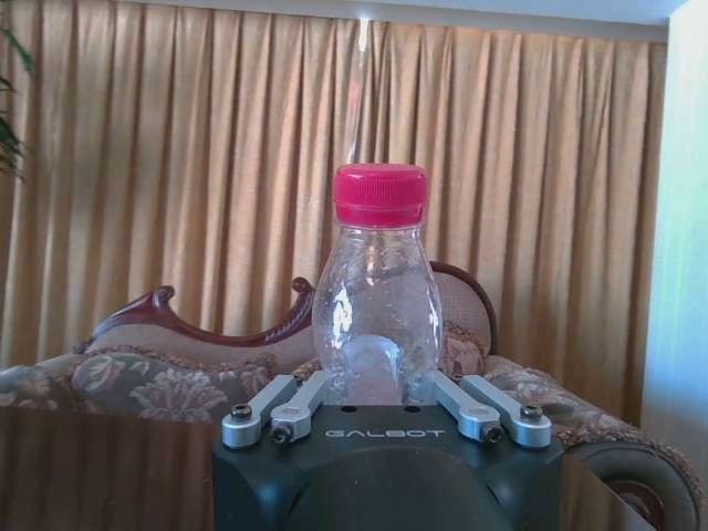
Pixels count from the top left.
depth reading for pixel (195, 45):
2.30 metres
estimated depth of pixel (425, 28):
2.33 metres
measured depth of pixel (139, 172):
2.31 metres
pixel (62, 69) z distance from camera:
2.30 metres
